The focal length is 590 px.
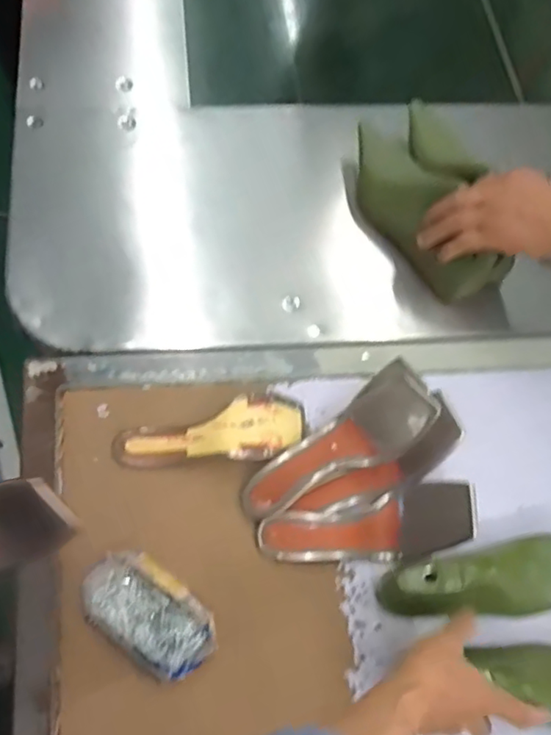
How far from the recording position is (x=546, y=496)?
0.666 meters

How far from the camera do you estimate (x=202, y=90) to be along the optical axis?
3.471 feet

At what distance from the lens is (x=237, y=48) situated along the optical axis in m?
1.058

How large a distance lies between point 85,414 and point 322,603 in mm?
331

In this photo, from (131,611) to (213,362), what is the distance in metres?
0.294

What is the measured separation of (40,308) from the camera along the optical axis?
2.286 feet

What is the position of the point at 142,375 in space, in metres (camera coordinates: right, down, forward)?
(-0.156, 0.012, 0.672)

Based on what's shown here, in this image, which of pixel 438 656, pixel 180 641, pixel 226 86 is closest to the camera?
pixel 438 656

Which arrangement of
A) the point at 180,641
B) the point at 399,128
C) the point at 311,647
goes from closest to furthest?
the point at 180,641
the point at 311,647
the point at 399,128

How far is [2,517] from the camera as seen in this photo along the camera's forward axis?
1.386ft

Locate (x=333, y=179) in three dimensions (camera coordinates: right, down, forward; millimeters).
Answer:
(76, -258, 877)

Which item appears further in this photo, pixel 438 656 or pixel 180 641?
pixel 180 641

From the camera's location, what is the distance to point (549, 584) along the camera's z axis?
0.599 m

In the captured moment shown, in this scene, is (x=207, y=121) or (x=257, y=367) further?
(x=207, y=121)

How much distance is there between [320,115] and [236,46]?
270 mm

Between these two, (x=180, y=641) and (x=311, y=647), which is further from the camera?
(x=311, y=647)

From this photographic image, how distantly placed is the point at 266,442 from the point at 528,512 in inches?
11.82

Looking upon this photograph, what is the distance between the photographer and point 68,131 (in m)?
0.843

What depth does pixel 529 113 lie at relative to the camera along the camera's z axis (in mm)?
941

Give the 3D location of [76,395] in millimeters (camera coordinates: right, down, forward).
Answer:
(-228, 33, 647)

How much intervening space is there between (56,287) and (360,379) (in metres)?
0.388

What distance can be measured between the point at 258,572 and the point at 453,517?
212 mm

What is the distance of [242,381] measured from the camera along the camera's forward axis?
2.242 feet
